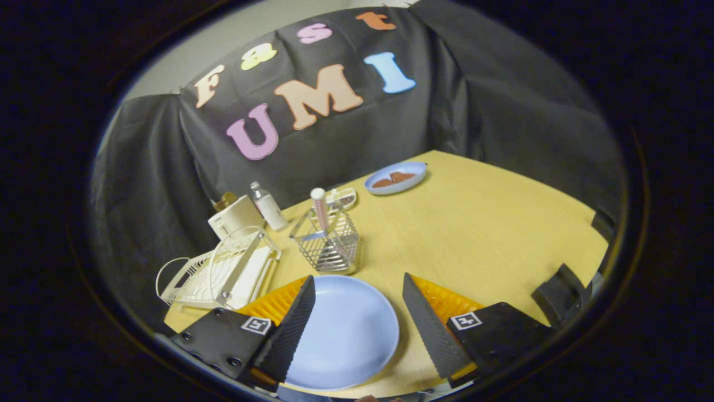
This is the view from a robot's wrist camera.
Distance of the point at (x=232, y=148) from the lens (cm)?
78.5
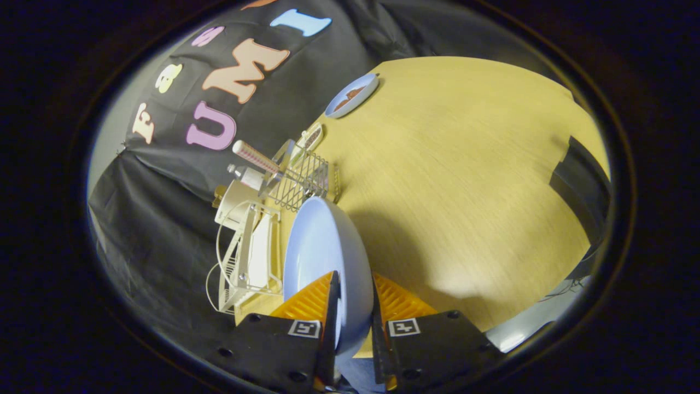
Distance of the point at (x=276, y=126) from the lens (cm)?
74.0
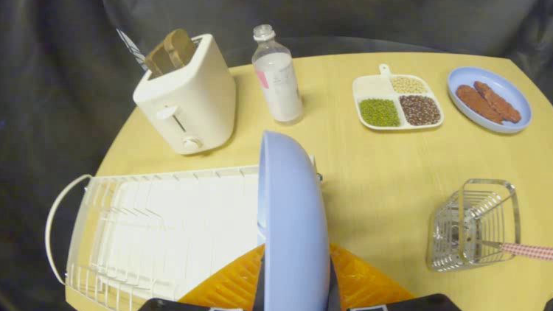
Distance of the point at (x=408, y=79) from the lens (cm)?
42.0
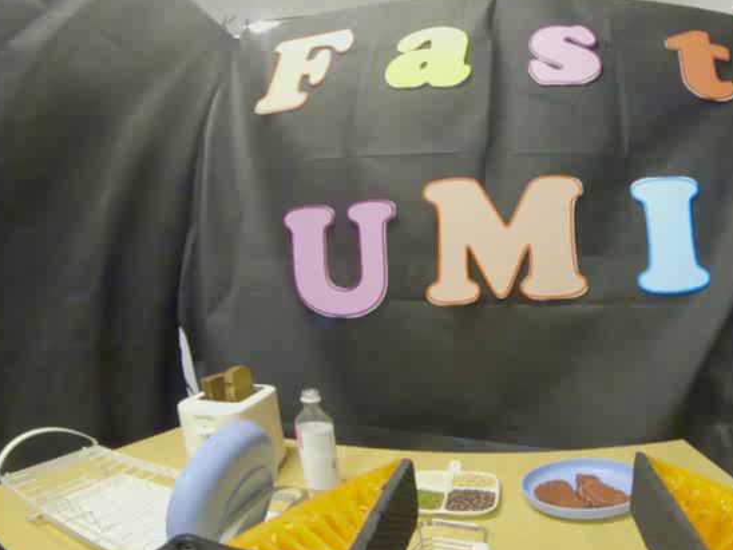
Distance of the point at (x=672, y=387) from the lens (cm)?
71.8
